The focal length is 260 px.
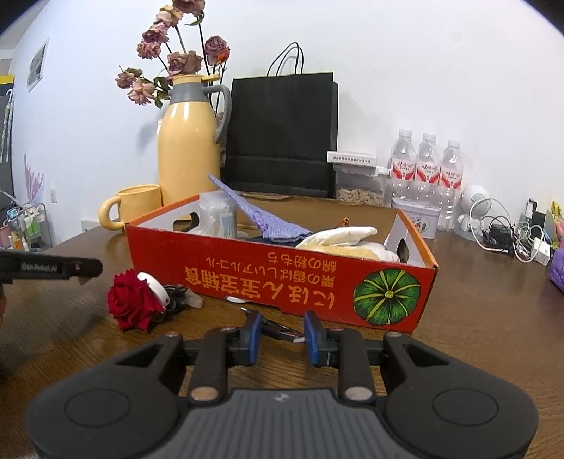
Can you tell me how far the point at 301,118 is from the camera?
507mm

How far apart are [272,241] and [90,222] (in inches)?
47.29

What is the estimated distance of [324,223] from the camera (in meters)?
0.433

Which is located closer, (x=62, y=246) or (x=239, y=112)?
(x=62, y=246)

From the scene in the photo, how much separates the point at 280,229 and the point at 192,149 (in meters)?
0.295

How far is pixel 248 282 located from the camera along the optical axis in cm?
24.4

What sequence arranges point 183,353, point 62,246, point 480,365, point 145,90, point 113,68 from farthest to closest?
1. point 113,68
2. point 145,90
3. point 62,246
4. point 480,365
5. point 183,353

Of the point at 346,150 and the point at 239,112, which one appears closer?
the point at 239,112

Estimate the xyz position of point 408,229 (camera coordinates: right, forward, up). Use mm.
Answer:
(163, 314, 32)

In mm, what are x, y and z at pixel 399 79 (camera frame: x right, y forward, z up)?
(286, 491, 427)

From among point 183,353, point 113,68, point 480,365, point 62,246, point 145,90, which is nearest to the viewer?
point 183,353

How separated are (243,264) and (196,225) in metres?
0.196

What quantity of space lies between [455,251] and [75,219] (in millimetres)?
1607

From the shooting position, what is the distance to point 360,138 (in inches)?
22.98

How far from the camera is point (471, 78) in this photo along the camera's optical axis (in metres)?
0.416

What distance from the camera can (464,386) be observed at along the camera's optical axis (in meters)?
0.050

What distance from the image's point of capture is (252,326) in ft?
0.361

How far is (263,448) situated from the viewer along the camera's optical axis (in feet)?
0.128

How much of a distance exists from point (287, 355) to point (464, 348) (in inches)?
6.72

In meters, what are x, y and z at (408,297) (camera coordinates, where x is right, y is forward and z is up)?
(0.108, 0.206, -0.037)

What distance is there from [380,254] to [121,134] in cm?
102.1

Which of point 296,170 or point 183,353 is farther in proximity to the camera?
point 296,170

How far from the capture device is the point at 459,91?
0.446 m
